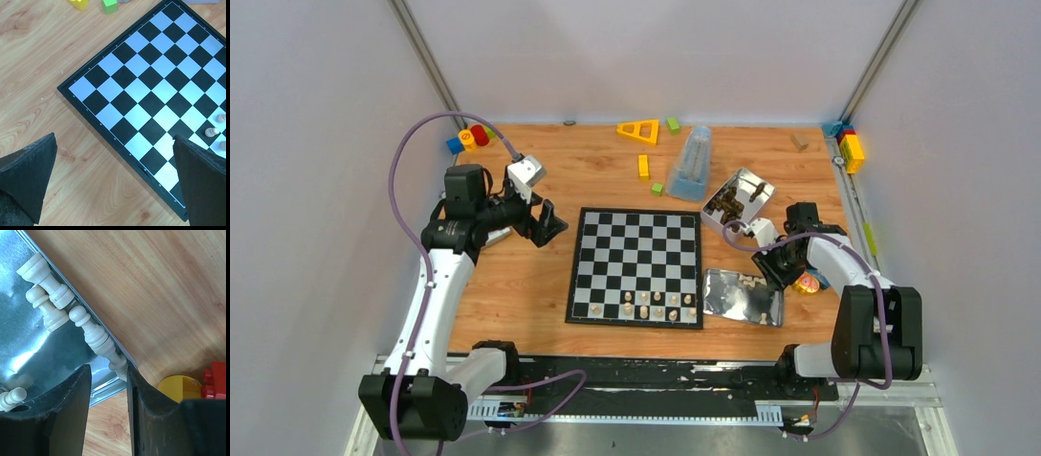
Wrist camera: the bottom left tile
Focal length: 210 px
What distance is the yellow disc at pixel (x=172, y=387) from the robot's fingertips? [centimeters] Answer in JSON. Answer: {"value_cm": 5.1}
